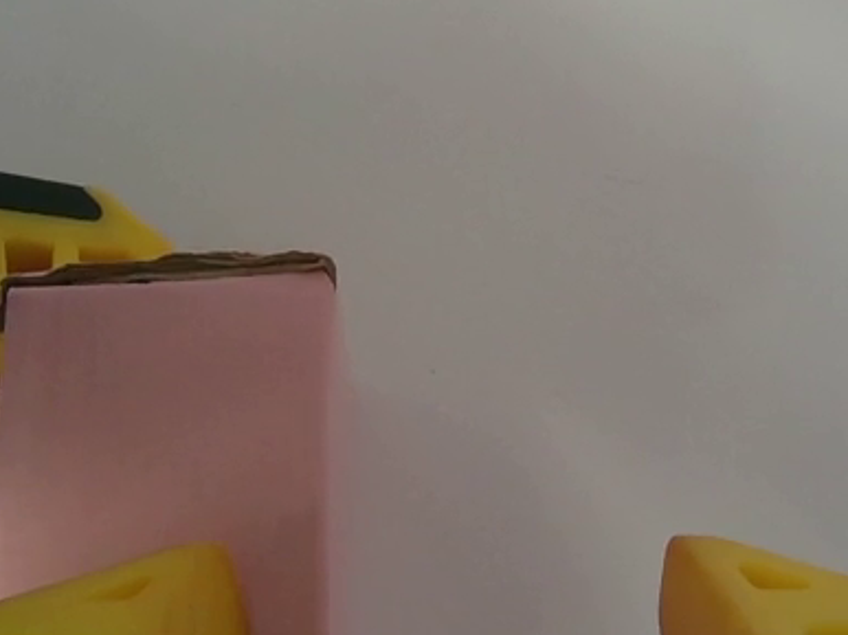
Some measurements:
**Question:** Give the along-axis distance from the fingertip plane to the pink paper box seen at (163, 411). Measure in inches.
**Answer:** 0.4

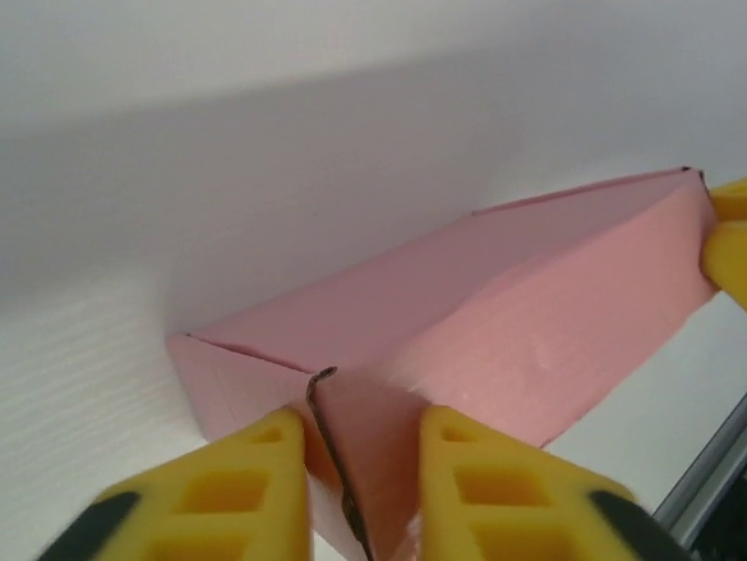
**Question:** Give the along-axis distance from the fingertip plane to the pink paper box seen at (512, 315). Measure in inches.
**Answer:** 0.8

